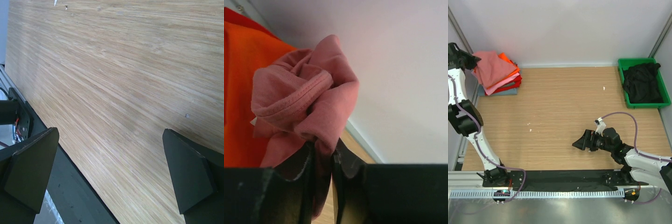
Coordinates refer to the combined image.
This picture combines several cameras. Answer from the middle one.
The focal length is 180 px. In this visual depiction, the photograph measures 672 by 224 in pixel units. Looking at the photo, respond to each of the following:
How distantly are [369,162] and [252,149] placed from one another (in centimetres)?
57.3

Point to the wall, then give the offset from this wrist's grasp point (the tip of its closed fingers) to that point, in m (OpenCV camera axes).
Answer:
[412,70], offset (0.140, -0.090, 0.167)

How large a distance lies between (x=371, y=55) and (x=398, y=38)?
2.37 inches

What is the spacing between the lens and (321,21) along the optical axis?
31.6cm

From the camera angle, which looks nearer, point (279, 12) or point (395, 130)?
point (279, 12)

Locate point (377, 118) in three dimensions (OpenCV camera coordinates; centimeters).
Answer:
(11.3, 1.9, 50.9)

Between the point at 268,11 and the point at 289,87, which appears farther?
the point at 268,11

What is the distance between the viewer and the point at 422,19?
0.24m

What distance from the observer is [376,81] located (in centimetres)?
38.1

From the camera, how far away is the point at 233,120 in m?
0.19

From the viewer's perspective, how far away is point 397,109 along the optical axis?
0.43 metres

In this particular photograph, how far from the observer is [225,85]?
192 millimetres

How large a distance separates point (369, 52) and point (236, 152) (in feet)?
0.84

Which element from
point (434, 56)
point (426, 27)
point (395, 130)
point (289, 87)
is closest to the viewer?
point (289, 87)

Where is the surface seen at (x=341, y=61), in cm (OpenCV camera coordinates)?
(0.4, -4.1, 14.8)

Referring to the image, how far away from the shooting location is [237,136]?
0.19 m

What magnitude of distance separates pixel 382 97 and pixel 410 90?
0.224 feet

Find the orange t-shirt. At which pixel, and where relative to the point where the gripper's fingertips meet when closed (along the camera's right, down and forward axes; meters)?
(235,93), offset (-0.099, -0.039, 0.043)

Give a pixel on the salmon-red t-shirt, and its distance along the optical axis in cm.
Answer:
(305, 98), 12.5 cm

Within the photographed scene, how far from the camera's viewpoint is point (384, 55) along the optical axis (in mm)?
314
